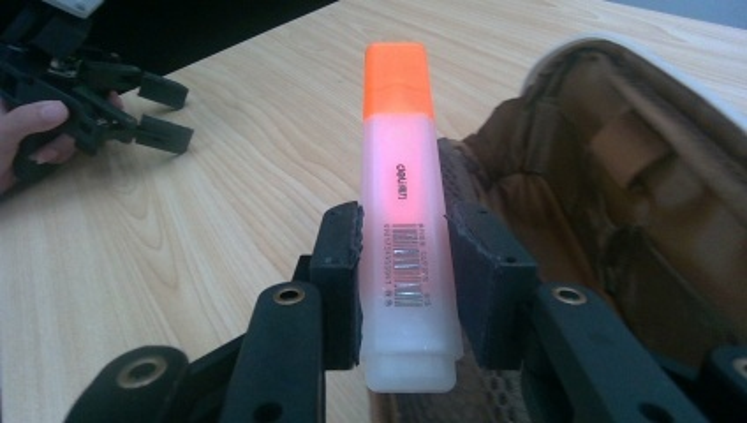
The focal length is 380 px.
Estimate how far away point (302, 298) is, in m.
0.069
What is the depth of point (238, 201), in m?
0.280
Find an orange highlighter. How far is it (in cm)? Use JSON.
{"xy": [411, 348], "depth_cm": 8.0}
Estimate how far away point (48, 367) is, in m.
0.212
